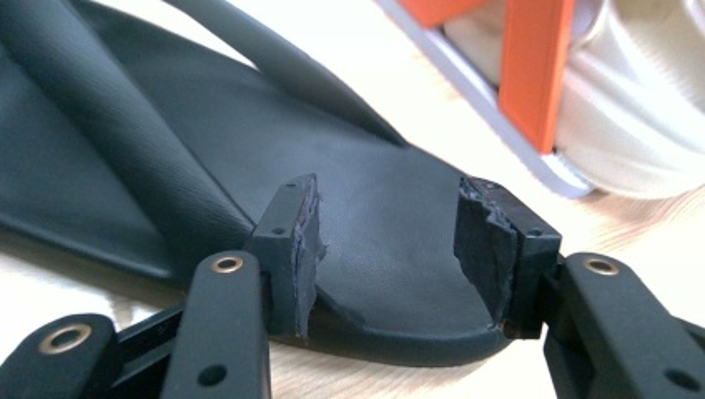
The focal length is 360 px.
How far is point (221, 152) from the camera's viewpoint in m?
0.166

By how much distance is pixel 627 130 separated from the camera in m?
0.167

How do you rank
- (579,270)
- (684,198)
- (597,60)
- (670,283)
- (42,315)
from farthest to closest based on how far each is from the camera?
1. (684,198)
2. (670,283)
3. (597,60)
4. (42,315)
5. (579,270)

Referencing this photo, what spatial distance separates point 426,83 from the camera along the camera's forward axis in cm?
22.3

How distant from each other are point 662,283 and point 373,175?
0.166 meters

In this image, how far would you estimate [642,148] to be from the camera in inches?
6.54

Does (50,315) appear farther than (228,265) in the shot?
Yes

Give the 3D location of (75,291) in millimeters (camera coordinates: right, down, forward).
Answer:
(-90, 30, 116)

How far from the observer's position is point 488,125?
217 mm

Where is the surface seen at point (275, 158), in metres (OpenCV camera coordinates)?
(-0.036, -0.019, 0.170)

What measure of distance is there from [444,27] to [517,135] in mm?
84

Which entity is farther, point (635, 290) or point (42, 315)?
point (42, 315)

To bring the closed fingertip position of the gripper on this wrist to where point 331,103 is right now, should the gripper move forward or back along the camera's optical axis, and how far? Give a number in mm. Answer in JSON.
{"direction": "forward", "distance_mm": 71}

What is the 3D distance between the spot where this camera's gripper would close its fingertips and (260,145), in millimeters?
86

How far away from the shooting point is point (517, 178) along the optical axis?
202 mm

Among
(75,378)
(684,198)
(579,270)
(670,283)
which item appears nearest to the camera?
(75,378)

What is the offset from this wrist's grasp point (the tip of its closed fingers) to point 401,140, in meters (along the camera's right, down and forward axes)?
(0.015, -0.033, 0.075)

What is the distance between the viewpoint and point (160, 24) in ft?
0.652

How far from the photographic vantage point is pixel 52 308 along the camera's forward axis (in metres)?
0.123

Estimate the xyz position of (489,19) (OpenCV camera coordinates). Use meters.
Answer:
(0.076, -0.101, 0.200)

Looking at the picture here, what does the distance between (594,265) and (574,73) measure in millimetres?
147

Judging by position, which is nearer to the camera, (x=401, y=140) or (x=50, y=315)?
(x=50, y=315)

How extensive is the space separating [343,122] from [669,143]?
0.149m

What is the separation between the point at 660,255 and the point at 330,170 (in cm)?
19.0

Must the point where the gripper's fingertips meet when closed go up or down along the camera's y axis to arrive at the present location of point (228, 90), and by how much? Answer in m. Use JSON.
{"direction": "up", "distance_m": 0.058}

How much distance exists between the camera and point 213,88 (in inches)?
7.18
